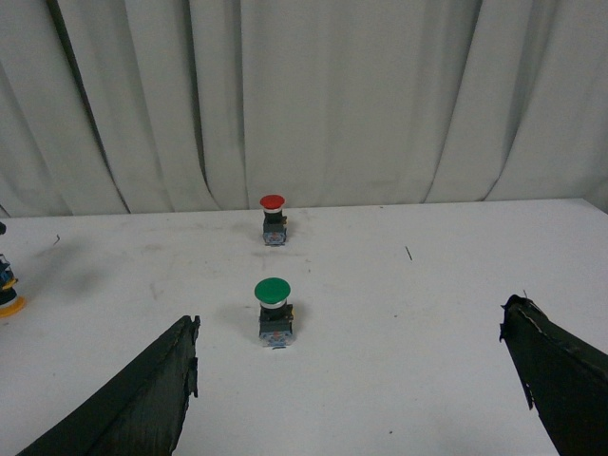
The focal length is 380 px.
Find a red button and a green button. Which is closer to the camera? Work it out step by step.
Red button: pixel (271, 201), depth: about 58.4 cm
Green button: pixel (273, 290), depth: about 40.2 cm
Compare the depths: 40.2 < 58.4
Closer: green button
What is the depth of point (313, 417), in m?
0.36
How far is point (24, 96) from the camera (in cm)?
57.6
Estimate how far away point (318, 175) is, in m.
0.67
